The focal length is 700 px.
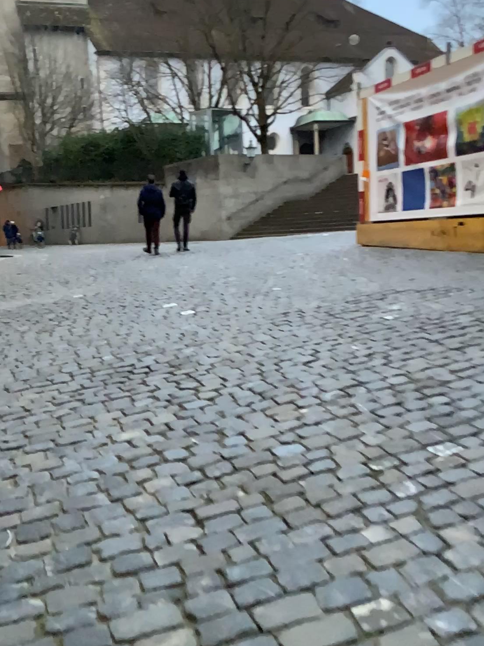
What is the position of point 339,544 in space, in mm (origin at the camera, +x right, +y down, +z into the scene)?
(332, 761, 2447)

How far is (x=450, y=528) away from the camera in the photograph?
8.16 ft

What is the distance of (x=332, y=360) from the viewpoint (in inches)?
180

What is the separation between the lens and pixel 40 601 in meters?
2.26

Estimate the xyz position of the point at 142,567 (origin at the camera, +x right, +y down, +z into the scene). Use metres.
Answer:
(-0.34, 0.83, 2.41)

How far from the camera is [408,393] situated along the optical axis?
387 centimetres

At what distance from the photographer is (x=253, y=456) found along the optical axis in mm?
3252

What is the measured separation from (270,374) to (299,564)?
2.15 meters

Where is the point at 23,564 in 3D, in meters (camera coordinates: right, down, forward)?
(-0.77, 0.86, 2.48)

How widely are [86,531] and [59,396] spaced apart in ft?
6.04

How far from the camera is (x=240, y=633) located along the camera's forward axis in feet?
6.62

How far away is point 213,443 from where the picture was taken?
3.45 m

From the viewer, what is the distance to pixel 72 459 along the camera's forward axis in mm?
3387

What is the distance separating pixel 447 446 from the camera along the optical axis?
317 centimetres

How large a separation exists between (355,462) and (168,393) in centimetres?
151
